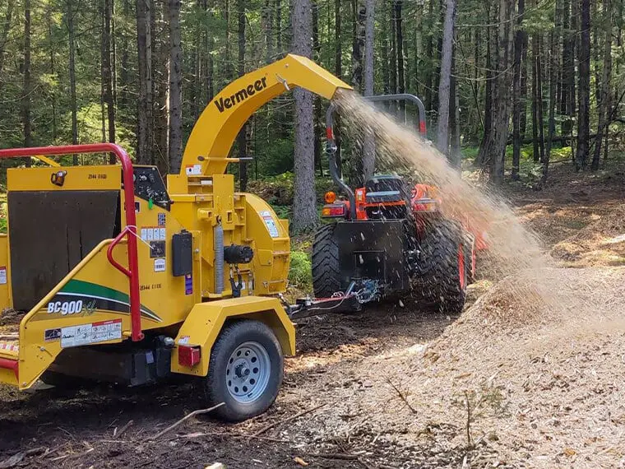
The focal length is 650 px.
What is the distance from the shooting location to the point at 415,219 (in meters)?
8.31

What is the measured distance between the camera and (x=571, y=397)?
4.44 m

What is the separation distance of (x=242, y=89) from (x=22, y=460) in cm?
369

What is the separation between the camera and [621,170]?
75.8 feet

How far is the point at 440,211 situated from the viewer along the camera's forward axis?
845 cm

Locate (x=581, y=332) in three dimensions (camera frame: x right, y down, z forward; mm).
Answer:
(2179, 798, 5292)

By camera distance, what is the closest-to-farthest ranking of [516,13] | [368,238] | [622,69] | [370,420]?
1. [370,420]
2. [368,238]
3. [516,13]
4. [622,69]

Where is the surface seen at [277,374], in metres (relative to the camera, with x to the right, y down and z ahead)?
(-0.29, 1.16, 5.39)

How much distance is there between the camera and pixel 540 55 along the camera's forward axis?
31212mm

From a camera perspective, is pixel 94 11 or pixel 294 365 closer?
pixel 294 365

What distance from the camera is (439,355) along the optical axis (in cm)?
589

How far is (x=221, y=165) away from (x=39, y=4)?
2268cm

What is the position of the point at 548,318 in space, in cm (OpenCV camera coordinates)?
(219, 78, 607)

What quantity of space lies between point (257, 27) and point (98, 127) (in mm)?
15204

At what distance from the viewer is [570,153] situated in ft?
98.5

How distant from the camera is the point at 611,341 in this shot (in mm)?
4973

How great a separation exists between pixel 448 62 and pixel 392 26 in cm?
1548

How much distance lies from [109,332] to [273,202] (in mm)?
16490

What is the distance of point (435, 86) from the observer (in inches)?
1347

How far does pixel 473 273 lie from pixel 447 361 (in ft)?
12.6

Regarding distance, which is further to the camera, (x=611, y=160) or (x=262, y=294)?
(x=611, y=160)

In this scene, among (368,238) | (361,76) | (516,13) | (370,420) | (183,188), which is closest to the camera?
(370,420)

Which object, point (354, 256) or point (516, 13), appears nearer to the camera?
point (354, 256)
